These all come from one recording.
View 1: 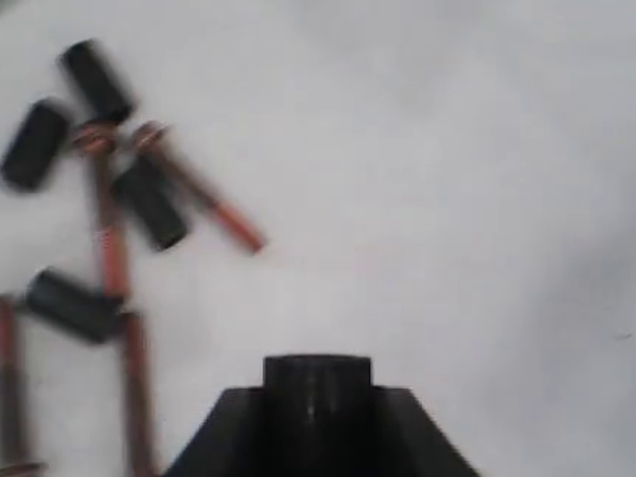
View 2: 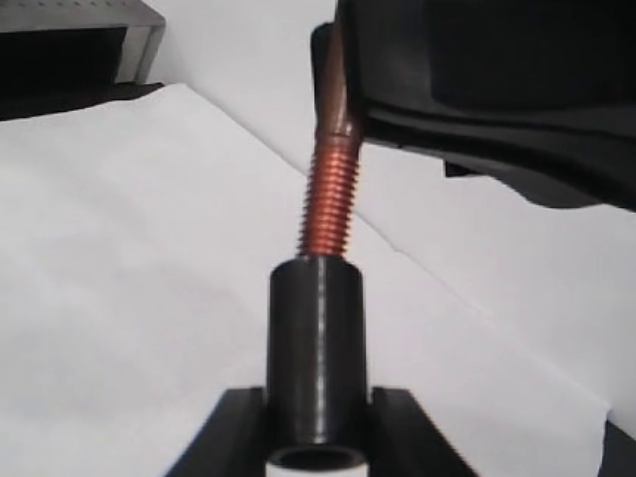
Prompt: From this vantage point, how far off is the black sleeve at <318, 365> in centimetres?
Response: 11.4 cm

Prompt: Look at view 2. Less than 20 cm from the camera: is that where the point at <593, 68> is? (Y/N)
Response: Y

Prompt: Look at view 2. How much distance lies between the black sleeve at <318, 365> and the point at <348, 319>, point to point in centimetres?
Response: 1.0 cm

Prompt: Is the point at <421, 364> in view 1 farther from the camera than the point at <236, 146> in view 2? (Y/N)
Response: N

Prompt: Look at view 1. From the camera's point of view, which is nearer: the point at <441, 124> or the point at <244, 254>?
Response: The point at <244, 254>

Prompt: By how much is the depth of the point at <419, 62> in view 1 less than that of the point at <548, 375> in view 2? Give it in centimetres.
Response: 31.3 cm

